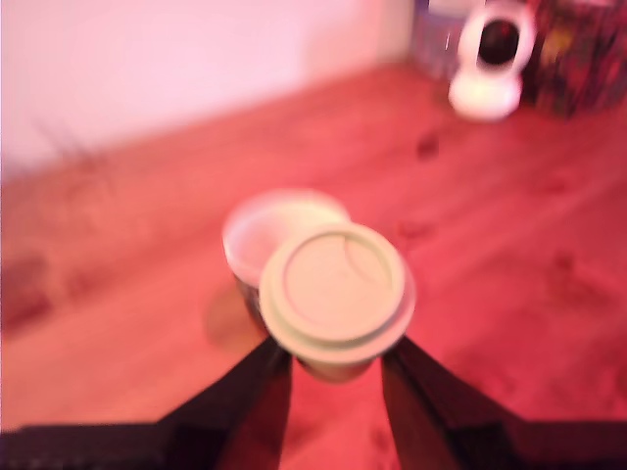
[INFO] the coffee capsule at pixel column 335, row 291 distance to camera (inches): 3.7
[INFO] the coffee capsule at pixel column 335, row 291 distance from the surface at column 412, row 49 (inches): 31.1
[INFO] the surface at column 588, row 258 camera range (inches): 16.5
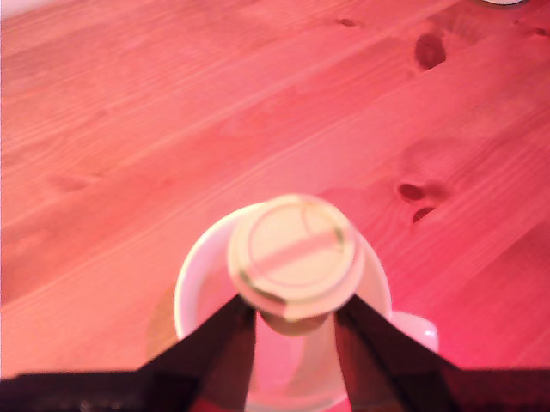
[INFO] the coffee capsule at pixel column 292, row 252 distance to camera (inches): 3.6
[INFO] the surface at column 391, row 282 distance from the coffee capsule at pixel column 292, row 252 (inches): 6.4
[INFO] the surface at column 26, row 98 camera range (inches): 11.3
